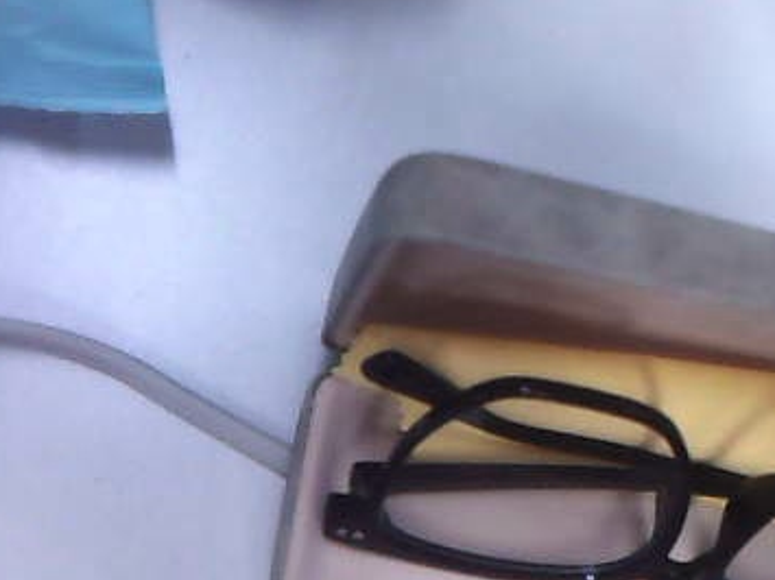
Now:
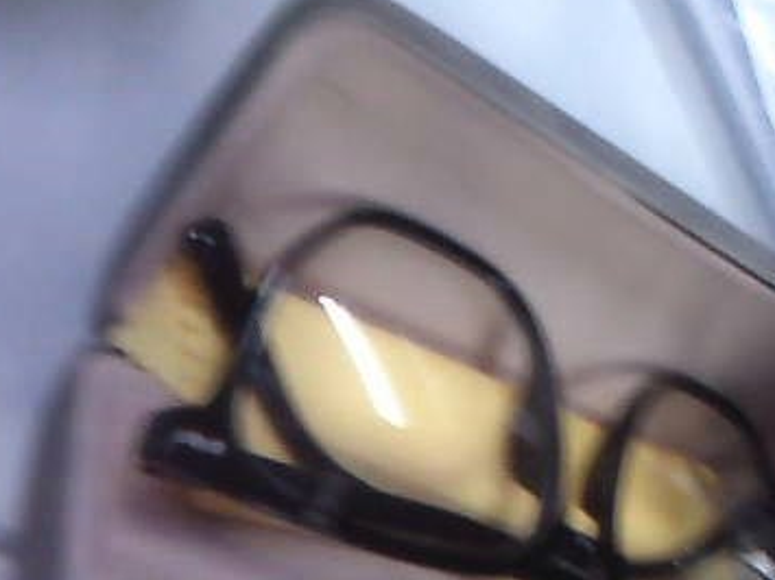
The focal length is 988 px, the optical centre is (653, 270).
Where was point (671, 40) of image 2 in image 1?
out of view
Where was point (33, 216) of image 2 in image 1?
[349, 130]
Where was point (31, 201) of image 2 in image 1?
[349, 120]
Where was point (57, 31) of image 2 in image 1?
[372, 7]
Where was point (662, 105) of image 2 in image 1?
out of view
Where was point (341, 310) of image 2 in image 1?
hidden
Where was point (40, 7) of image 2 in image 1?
out of view
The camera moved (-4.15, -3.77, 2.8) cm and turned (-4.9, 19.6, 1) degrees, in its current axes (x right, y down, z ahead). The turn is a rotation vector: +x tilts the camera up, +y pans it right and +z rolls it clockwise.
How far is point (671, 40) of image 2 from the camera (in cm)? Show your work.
Same point in image 1: out of view, so can't triangulate
Estimated depth ≈ 24.8 cm
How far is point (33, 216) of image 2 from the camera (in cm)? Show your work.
Same point in image 1: (349, 130)
Lens distortion: small
Corrected for the turn = (349, 130) rotated by (4.9, -19.6, -1) degrees = (-98, 15)
Disparity in y = 15 − 216 = -201 px
Pixels from centre = 15 − 270 = -255 px
Depth = (focal length × move down − pixels from centre × move ahead) / disparity = (988 × (-3.77) − (-255) × 2.8) / (-201) = (-3724.76 − (-714)) / (-201) = -3010.76 / (-201) = 15.0 cm
